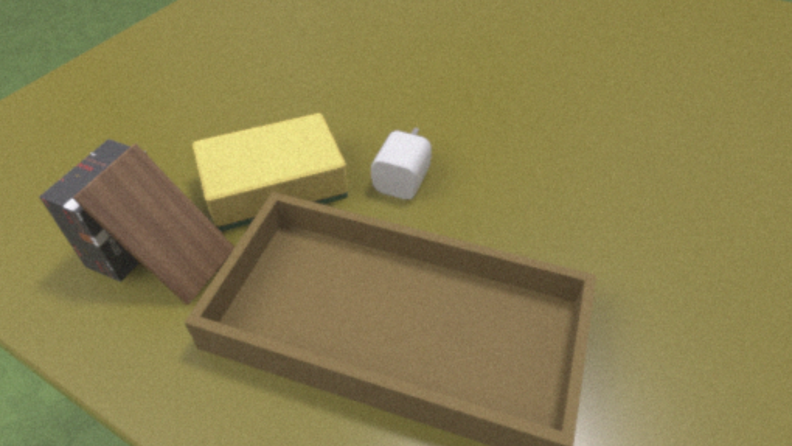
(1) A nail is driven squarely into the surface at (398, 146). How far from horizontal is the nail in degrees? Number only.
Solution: 88
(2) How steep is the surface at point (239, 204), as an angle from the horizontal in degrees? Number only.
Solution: 90
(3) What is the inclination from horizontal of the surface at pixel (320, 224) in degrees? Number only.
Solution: 89
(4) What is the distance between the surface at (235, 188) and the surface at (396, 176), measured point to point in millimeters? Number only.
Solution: 128
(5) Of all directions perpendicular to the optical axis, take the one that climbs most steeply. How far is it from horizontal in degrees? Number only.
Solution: 42
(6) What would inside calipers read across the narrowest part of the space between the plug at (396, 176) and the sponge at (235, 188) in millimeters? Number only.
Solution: 22
